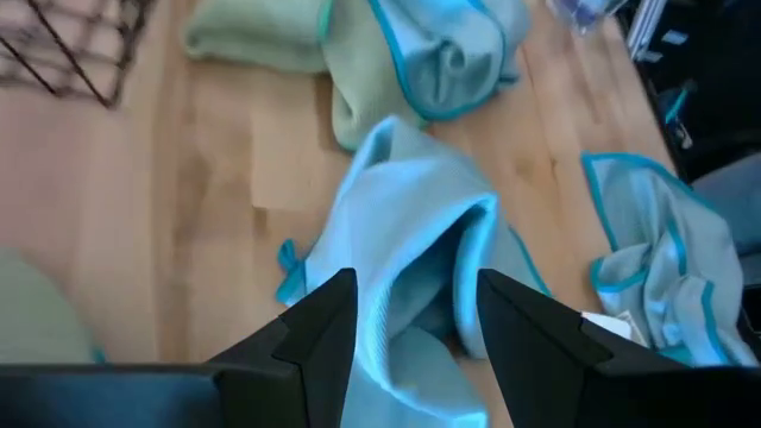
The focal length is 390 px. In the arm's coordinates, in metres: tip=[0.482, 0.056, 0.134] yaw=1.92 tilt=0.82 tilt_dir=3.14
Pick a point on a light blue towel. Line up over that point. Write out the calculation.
Light blue towel: at (404, 257)
Where the gripper would land: (321, 337)
Error right in the image ≈ 0.016 m
Error up in the image ≈ 0.024 m
Image right, in the arm's axes = (cos(yaw), sin(yaw)) = (cos(1.92), sin(1.92)) = (-0.342, 0.940)
Image up, in the arm's axes = (-sin(yaw), cos(yaw)) = (-0.940, -0.342)
Move = error right × image right + error up × image up = 0.016 × (-0.342, 0.940) + 0.024 × (-0.940, -0.342) = (-0.028, 0.007) m
Target = tip + move = (0.482, 0.056) + (-0.028, 0.007) = (0.454, 0.063) m
Distance to move = √((-0.028)² + 0.007²) = 0.029 m
Lined up before moving (within 0.02 m)? 0.029 ≥ 0.02, so no
